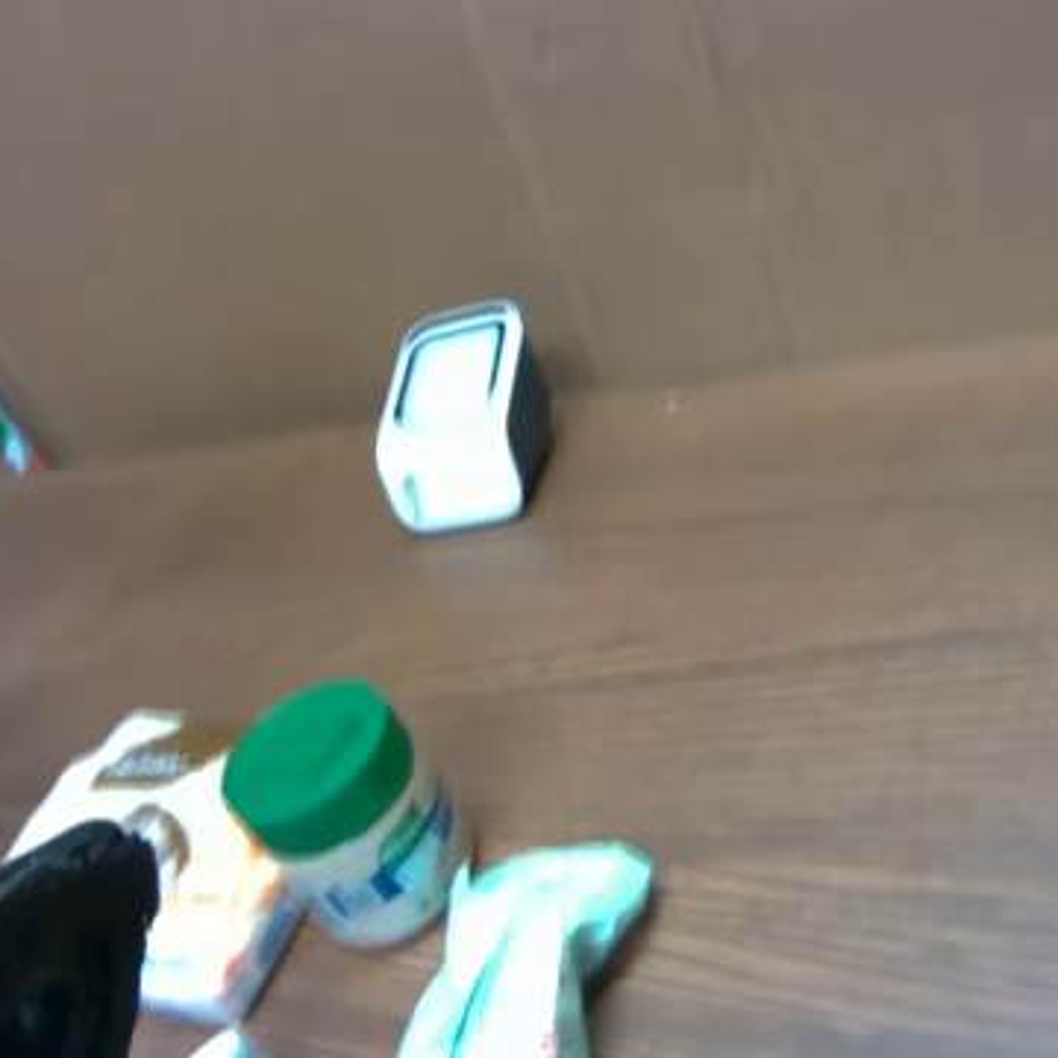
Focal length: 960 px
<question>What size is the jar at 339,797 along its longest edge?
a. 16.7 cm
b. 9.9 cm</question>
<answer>b.</answer>
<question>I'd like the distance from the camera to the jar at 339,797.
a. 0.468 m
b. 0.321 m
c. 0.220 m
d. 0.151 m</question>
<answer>b.</answer>
